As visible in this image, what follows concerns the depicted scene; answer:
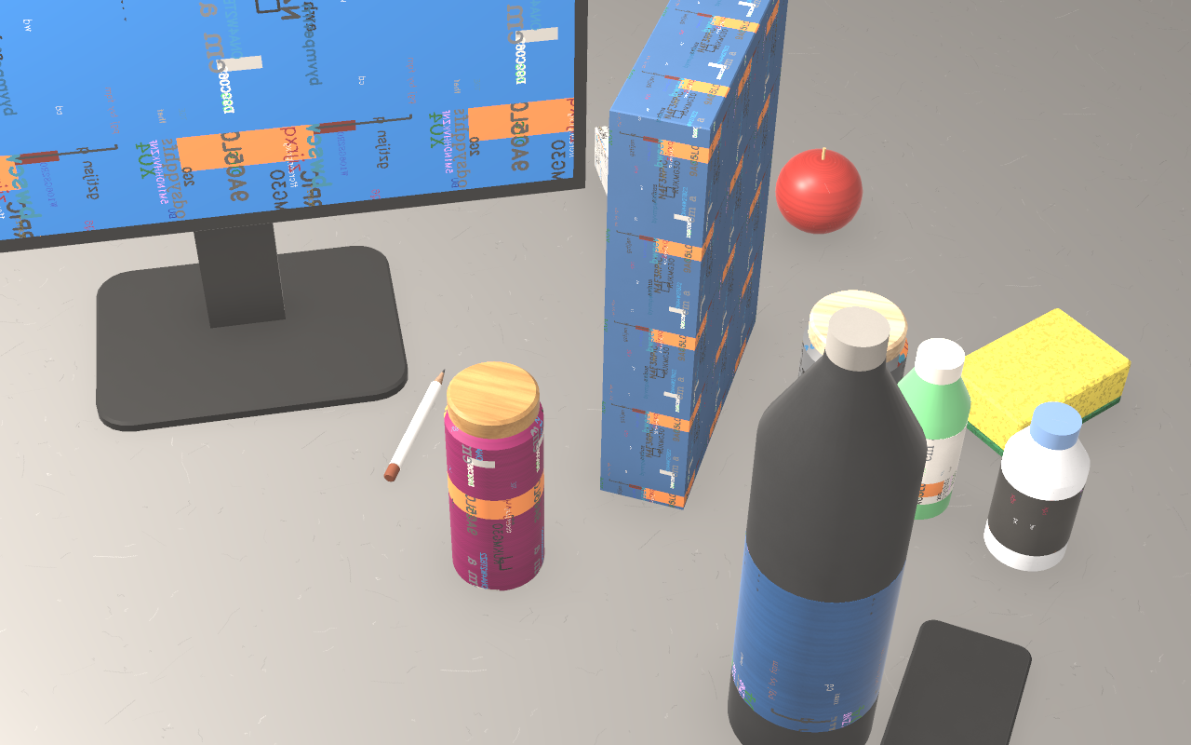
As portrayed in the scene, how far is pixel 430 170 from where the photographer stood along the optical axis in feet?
4.082

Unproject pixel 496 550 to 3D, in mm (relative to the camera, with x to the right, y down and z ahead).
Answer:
(-62, 111, 1113)

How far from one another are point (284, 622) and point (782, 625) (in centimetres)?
33.8

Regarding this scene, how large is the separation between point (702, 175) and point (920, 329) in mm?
384

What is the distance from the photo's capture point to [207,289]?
4.225 ft

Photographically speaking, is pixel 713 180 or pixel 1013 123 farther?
pixel 1013 123

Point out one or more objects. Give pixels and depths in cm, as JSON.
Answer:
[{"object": "sponge", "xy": [1040, 376], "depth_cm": 124.4}, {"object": "pen", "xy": [414, 428], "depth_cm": 124.2}]

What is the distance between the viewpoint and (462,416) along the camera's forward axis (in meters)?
1.046

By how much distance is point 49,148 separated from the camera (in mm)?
1171

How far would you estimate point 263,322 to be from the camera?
1.318 metres

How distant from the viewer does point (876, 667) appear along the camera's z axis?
1.006m

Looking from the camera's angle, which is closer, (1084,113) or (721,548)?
(721,548)

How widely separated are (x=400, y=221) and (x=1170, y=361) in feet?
1.970

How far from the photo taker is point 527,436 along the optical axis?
1059mm

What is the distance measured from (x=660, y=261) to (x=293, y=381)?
1.108 ft

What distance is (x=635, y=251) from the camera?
106.4cm

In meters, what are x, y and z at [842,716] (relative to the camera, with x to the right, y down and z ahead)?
(0.141, 0.196, 1.017)

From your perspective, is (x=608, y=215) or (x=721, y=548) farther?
(x=721, y=548)
